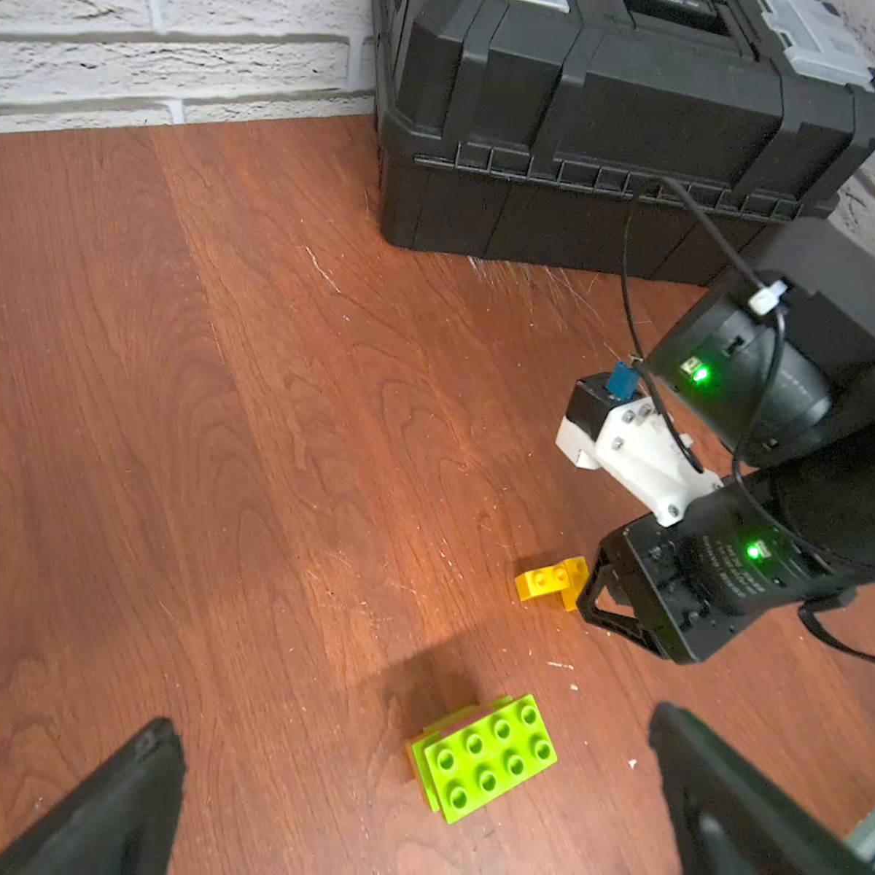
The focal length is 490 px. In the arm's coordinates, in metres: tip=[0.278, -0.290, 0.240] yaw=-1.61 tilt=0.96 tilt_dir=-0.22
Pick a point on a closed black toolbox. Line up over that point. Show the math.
Closed black toolbox: pixel (607, 114)
Spot straight below the gripper: (332, 720)
Offset right in the image ≈ 0.160 m
Offset up in the image ≈ 0.374 m
Image right, in the arm's axes = (cos(yaw), sin(yaw)) = (cos(-1.61), sin(-1.61)) = (-0.039, -0.999)
Image up, in the arm's axes = (-sin(yaw), cos(yaw)) = (0.999, -0.039)
Move = offset right × image right + offset up × image up = 0.160 × (-0.039, -0.999) + 0.374 × (0.999, -0.039) = (0.367, -0.174) m
Target = tip + move = (0.278, -0.290) + (0.367, -0.174) = (0.645, -0.464) m
Distance to move = √(0.367² + (-0.174)²) = 0.406 m
Lined up already (within 0.02 m)? 0.406 ≥ 0.02, so no
